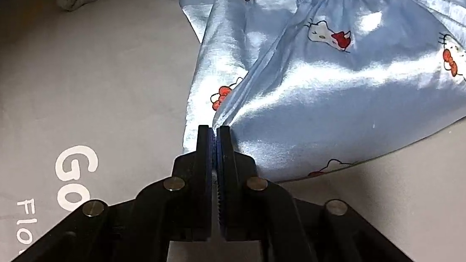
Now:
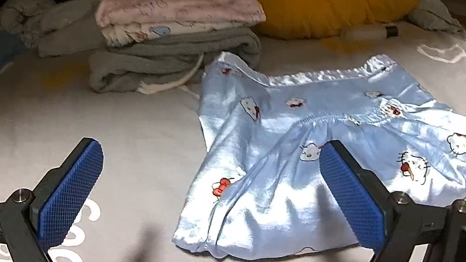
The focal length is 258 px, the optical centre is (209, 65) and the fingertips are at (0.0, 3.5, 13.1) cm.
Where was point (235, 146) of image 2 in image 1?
[230, 40]
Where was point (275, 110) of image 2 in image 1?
out of view
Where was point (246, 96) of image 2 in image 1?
out of view
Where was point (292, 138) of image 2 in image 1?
[301, 20]
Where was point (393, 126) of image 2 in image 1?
[419, 0]
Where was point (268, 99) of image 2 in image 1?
out of view
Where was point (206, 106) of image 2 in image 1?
out of view
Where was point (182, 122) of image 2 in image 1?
[164, 18]
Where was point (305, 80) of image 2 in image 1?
out of view
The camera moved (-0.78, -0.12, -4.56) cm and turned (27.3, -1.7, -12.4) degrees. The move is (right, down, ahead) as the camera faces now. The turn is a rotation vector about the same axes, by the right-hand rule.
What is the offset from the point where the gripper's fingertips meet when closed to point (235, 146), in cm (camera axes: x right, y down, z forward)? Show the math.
Match in image 1: (230, 40)
Lens distortion: too large to triangulate
Estimated depth ~ 19.8 cm
Right of the camera ~ 2.1 cm
Down from the camera ~ 6.5 cm
From the fingertips = (right, down, depth) - fingertips = (2.1, 6.5, 19.8) - (0.0, 3.5, 13.1) = (2.1, 3.0, 6.7) cm
If I closed now, would that point be between the fingertips? no
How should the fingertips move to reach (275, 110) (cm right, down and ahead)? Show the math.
Match in image 1: out of view, so can't triangulate
Estimated depth ~ 28.2 cm
Right of the camera ~ 7.5 cm
Down from the camera ~ 5.2 cm
From the fingertips = (right, down, depth) - fingertips = (7.5, 5.2, 28.2) - (0.0, 3.5, 13.1) = (7.5, 1.7, 15.1) cm
If I closed now, would that point be between the fingertips? no
